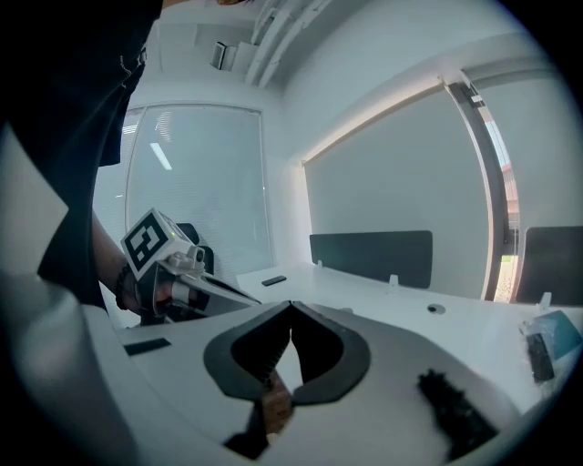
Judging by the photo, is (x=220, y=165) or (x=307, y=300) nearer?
(x=307, y=300)

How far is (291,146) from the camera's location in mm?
1213

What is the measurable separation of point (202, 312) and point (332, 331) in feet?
0.440

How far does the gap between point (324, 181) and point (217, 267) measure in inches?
41.87

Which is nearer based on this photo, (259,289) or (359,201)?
(259,289)

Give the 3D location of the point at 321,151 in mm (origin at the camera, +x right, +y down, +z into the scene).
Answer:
(233, -671, 1030)

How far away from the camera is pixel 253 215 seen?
1100 millimetres

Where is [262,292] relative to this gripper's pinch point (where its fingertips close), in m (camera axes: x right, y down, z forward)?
(-0.147, 0.255, 0.556)

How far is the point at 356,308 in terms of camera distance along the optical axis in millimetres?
435

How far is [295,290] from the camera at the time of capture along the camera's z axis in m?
0.654

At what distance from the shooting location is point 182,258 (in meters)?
0.139

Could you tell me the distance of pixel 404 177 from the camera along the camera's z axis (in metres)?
0.548

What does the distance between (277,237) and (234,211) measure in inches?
16.24

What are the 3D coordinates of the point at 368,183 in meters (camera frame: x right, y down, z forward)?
(0.450, -0.293, 0.734)

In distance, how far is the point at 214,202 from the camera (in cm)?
95.3

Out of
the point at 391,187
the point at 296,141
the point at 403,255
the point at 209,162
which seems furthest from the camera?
the point at 296,141

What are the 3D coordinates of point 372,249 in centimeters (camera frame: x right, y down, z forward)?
(37.8, 8.3, 60.2)

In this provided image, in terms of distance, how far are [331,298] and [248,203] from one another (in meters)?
0.917

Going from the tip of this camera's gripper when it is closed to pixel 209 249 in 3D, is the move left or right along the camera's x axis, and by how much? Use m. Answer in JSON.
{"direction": "left", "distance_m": 0.582}

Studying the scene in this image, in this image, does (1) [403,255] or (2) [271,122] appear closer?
(1) [403,255]

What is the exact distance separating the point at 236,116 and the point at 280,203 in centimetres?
95.7

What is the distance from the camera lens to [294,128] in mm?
1132

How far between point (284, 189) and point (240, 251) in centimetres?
66.0

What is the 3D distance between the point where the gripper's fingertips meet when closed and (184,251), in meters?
0.147

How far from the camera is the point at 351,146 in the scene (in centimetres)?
78.6

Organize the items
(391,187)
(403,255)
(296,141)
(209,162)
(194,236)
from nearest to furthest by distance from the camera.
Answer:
(403,255) < (391,187) < (194,236) < (209,162) < (296,141)

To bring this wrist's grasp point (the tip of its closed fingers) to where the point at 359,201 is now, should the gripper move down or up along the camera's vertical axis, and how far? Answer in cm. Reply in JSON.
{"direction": "up", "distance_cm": 24.9}
